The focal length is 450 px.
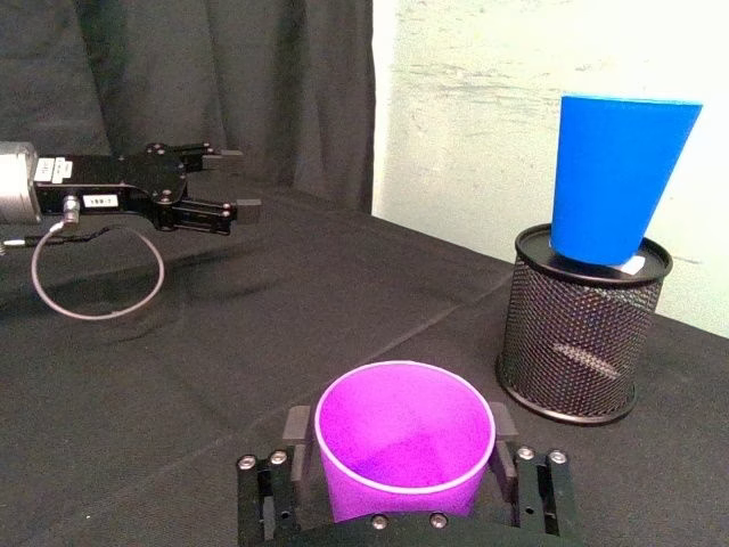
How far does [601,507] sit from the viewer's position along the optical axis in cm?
21.7

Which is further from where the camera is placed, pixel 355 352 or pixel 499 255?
pixel 499 255

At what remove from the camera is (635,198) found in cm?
21.7

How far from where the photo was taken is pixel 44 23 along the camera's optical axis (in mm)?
607

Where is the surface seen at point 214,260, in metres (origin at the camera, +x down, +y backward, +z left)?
(-0.015, -0.491, 0.163)

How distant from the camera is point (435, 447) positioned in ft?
0.553

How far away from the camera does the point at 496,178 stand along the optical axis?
0.811 m

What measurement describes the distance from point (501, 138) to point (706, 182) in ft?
1.020

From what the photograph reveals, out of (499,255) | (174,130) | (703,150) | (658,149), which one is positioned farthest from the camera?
(499,255)

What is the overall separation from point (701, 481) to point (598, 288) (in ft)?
0.375

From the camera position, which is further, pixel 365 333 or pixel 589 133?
pixel 365 333

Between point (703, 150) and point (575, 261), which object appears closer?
point (575, 261)

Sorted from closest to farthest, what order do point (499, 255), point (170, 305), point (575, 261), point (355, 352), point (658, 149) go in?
point (658, 149) < point (575, 261) < point (355, 352) < point (170, 305) < point (499, 255)

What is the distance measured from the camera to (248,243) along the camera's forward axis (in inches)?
21.26

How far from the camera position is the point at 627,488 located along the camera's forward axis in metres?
0.228

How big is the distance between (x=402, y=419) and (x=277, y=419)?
0.126 m

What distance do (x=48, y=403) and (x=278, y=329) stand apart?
0.159 meters

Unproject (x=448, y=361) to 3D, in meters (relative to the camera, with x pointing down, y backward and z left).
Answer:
(0.064, -0.327, -0.062)

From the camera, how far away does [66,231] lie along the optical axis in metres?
0.303

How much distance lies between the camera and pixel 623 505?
0.218 meters

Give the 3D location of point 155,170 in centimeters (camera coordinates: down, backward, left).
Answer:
(-8.0, -34.3, 16.0)

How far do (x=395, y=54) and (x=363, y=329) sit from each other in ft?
2.372

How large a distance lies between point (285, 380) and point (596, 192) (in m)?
0.220
